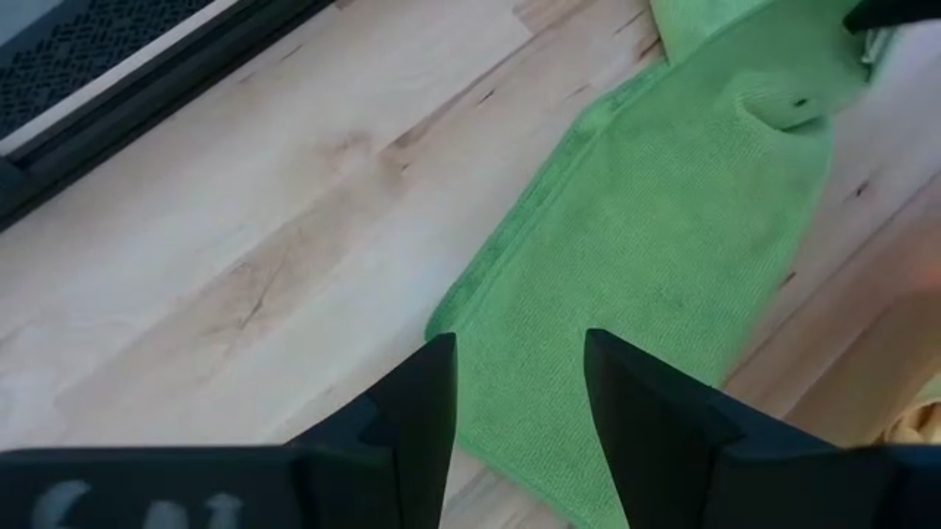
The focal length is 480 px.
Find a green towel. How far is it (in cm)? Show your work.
Location: (641, 244)
Endpoints: (553, 154), (768, 297)
Apparent size = √((768 − 553)² + (297 − 154)²) = 258 px
True size ≈ 15.2 cm
Distance from the camera = focal length × true size / apparent size = 480 × 15.2 / 258 = 28.3 cm
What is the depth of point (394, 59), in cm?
29.0
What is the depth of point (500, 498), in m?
0.253
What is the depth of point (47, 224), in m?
0.264
